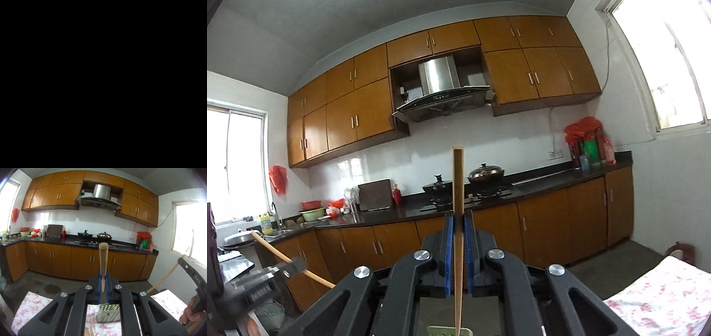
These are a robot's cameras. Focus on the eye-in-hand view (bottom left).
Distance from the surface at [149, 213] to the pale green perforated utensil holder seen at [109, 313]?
1.94 meters.

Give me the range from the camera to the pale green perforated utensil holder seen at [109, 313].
0.22 meters.

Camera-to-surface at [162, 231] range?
1.42 meters.

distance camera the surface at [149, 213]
1.43 meters.

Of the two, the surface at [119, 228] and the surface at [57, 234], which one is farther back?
The surface at [119, 228].

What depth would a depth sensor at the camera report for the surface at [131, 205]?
1.33 meters.

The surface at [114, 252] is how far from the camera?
1.32 meters.

